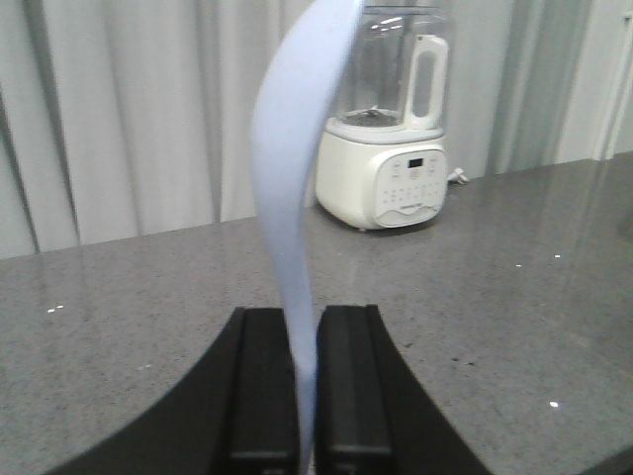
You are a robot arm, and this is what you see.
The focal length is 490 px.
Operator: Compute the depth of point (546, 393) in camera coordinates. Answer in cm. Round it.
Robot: 52 cm
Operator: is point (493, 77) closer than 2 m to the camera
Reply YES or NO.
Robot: YES
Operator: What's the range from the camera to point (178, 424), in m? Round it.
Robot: 0.07 m
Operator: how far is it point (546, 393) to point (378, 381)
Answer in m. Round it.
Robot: 0.52 m
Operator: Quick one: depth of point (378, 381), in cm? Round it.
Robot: 9 cm
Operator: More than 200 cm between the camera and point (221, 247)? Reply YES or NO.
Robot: NO
